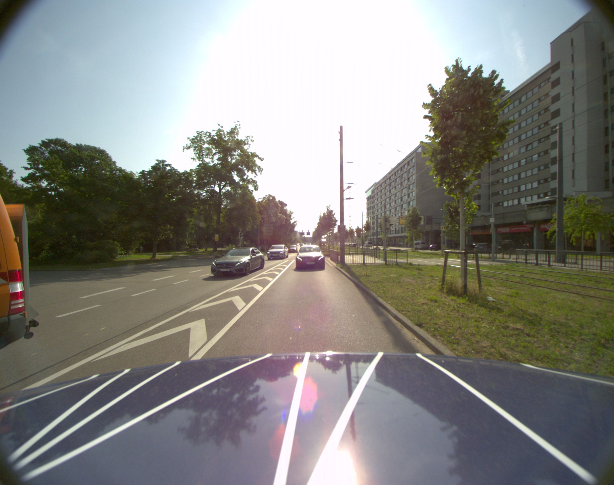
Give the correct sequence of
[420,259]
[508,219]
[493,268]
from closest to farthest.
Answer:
[493,268] → [420,259] → [508,219]

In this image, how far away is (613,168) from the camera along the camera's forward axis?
32.9 m

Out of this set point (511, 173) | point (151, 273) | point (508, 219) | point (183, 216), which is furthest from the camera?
point (511, 173)

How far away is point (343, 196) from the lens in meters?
15.2

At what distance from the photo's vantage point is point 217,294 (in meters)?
7.50

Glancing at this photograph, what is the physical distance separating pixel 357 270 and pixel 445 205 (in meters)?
17.6

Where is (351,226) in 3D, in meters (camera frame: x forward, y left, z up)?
(72.58, -14.57, 6.35)

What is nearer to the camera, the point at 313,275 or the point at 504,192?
the point at 313,275

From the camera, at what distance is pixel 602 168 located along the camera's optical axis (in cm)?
3435

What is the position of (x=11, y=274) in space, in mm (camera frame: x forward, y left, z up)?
(2831, 3890, -382)

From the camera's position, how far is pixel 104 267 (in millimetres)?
18453

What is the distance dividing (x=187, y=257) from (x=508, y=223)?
2182 inches

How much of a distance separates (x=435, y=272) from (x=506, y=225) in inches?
1558

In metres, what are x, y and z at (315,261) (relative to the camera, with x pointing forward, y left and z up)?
(13.40, -0.47, -1.04)

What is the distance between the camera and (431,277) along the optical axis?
9.78 metres

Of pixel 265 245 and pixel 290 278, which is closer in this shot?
pixel 290 278

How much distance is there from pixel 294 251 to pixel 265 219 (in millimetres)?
8680

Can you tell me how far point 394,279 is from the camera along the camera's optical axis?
897 cm

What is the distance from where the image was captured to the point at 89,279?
38.8ft

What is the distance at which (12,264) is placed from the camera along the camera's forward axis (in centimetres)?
287

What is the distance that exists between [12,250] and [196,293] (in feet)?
16.8

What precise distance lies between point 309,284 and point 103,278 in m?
12.3

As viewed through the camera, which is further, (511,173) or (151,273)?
(511,173)
